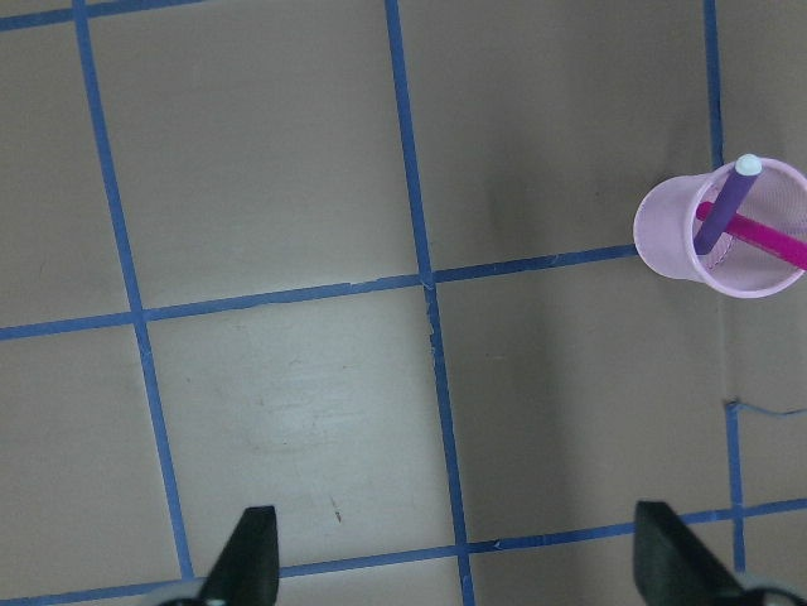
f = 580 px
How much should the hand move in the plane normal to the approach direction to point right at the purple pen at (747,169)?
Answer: right by 0.192 metres / up by 0.117 metres
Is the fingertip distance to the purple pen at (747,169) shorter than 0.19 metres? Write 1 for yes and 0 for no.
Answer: 0
